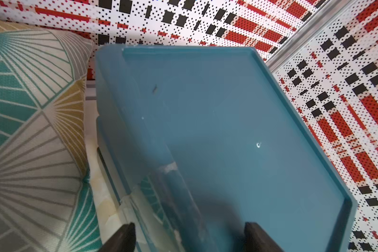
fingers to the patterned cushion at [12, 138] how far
Around 15.2 cm to the patterned cushion at [12, 138].

